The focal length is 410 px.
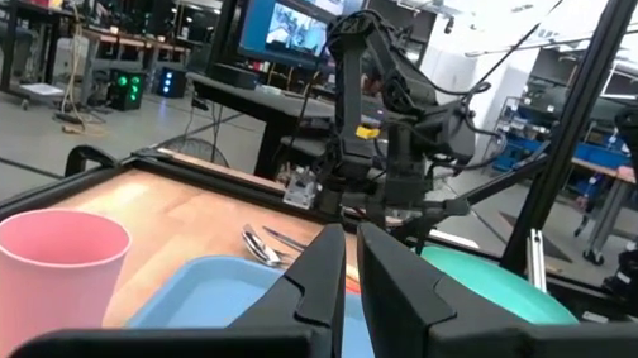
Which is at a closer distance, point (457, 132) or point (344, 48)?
point (457, 132)

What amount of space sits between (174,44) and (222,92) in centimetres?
430.0

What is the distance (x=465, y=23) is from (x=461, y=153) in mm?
5319

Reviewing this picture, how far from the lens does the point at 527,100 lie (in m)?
5.01

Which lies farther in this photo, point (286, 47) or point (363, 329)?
point (286, 47)

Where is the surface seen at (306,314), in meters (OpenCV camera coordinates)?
(-0.002, 0.020, 0.062)

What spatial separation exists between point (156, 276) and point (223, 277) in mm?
75

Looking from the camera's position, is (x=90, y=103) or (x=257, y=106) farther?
(x=90, y=103)

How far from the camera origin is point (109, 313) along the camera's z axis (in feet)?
1.23

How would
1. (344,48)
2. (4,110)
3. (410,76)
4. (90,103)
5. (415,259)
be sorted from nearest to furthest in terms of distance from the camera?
(415,259) < (410,76) < (344,48) < (4,110) < (90,103)

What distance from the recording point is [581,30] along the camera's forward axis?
15.073 feet

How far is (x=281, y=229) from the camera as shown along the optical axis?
693 millimetres

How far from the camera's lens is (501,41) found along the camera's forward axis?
513.5cm

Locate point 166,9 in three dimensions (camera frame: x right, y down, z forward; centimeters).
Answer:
(-183.7, -204.1, 479.4)

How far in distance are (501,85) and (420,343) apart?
18.450ft

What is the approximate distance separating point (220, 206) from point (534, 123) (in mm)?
5153

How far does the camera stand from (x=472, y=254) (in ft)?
2.69

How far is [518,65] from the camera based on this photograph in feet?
16.43

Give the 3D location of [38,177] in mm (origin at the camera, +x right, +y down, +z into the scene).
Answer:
(-1859, -9, 2646)

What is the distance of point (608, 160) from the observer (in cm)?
440.4

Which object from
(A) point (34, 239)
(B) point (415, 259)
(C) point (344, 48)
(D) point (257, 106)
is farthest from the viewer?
(D) point (257, 106)

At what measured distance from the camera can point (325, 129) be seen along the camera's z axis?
1.12 meters

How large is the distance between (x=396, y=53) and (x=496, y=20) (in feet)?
17.05
